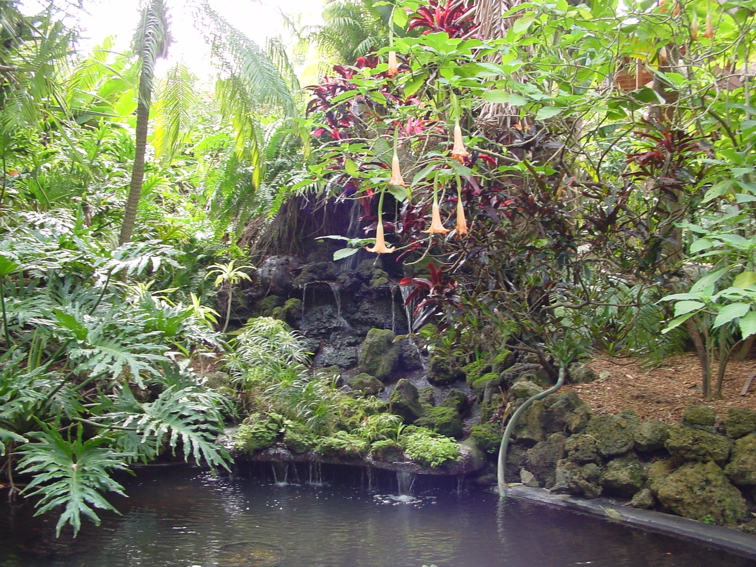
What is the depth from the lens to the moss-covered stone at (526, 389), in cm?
582.4
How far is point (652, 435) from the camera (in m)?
4.773
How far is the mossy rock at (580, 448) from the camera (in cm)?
504.3
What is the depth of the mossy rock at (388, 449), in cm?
595.3
